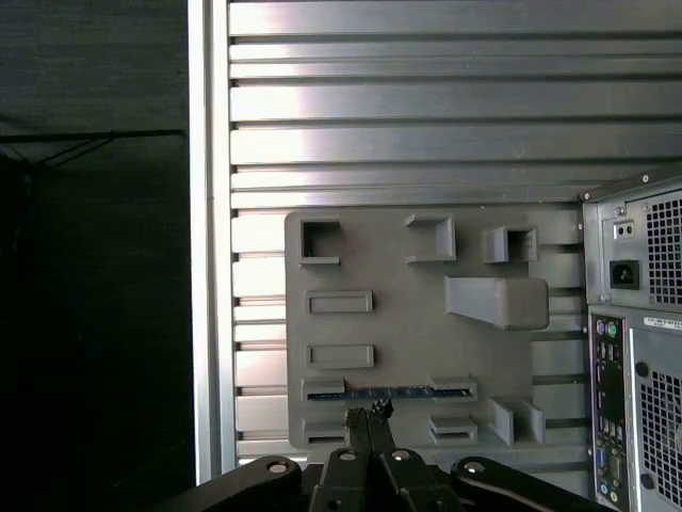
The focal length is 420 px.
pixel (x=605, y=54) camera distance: 0.39 m.
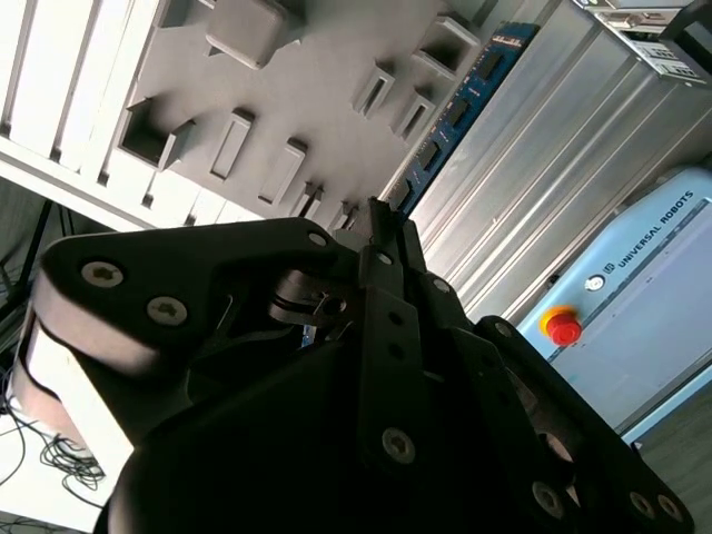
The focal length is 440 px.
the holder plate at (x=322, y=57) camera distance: 0.32 m.
